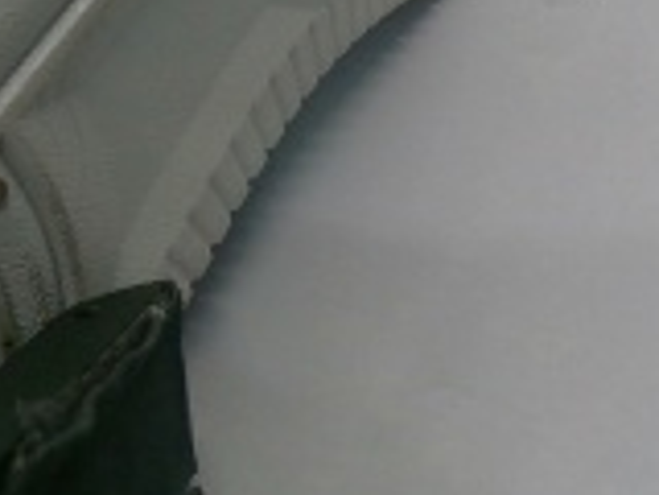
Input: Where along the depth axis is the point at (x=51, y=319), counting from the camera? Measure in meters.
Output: It's roughly 0.082 meters from the lens.
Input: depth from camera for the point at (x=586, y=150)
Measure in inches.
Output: About 5.3 inches from the camera.
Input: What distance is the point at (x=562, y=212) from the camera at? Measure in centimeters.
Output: It's about 12.6 centimeters away.
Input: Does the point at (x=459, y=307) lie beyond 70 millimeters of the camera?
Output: Yes.
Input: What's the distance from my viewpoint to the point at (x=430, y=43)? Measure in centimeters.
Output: It's roughly 15.6 centimeters from the lens.
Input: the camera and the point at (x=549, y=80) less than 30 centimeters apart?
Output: Yes.
